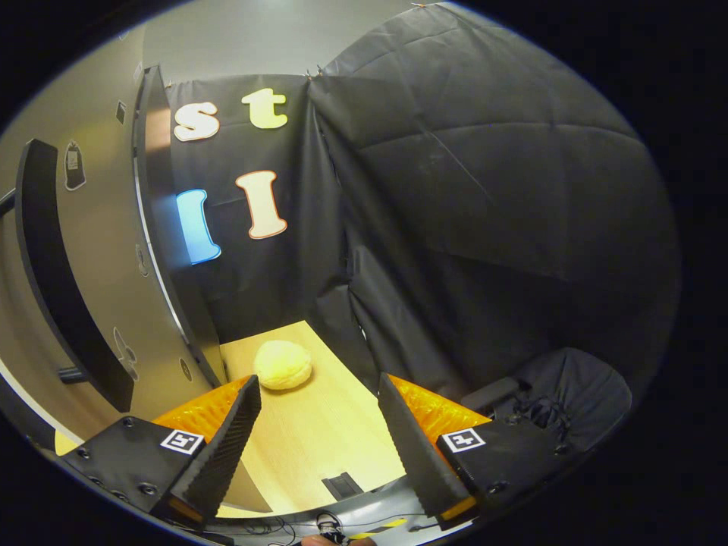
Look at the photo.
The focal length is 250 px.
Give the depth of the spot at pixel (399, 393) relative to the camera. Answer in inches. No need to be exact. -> 5
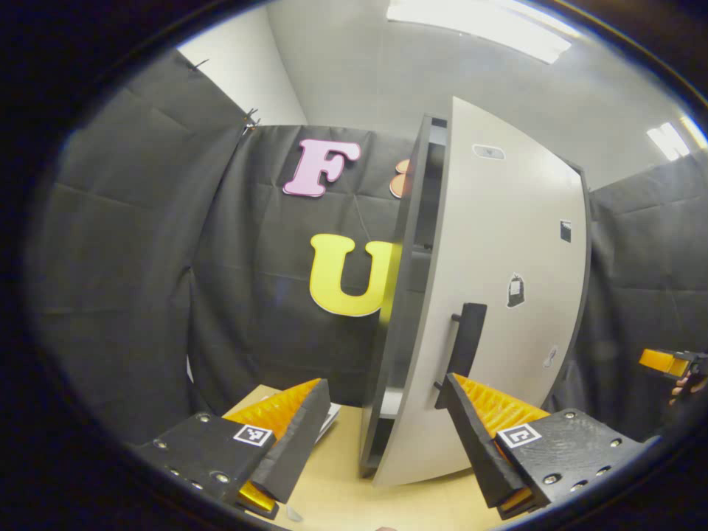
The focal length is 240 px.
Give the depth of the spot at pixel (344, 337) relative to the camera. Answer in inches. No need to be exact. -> 32
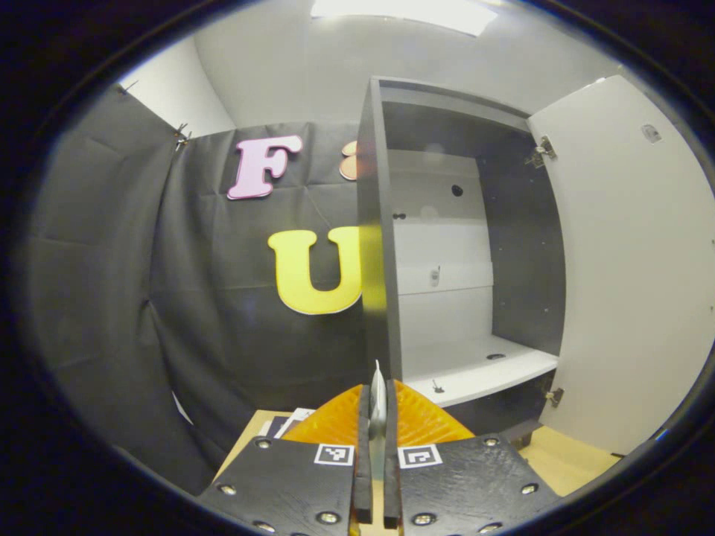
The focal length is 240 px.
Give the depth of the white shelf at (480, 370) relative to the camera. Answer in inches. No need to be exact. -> 15
